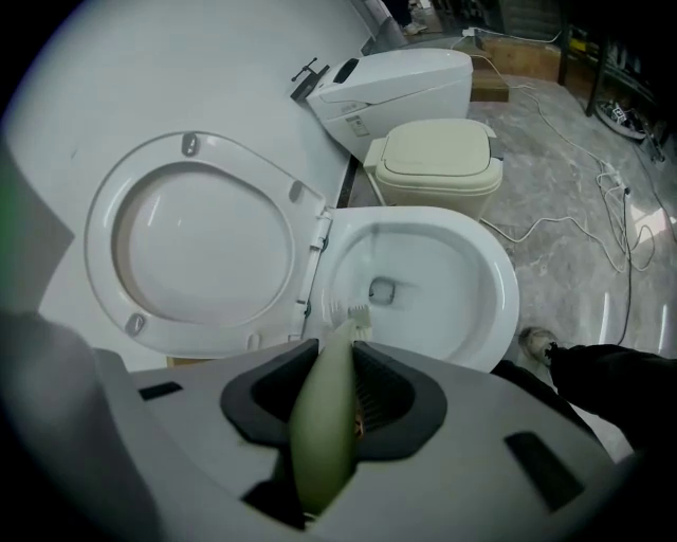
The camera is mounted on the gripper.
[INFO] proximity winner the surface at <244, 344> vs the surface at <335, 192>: The surface at <244, 344>
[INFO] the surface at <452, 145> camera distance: 245 mm
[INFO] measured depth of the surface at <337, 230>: 381 mm
